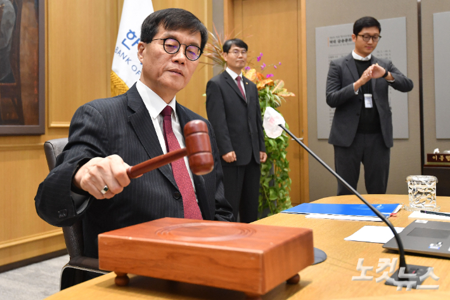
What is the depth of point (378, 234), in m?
1.062
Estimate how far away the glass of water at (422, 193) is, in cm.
145.4
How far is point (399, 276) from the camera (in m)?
0.732
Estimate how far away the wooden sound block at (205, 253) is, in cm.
61.3
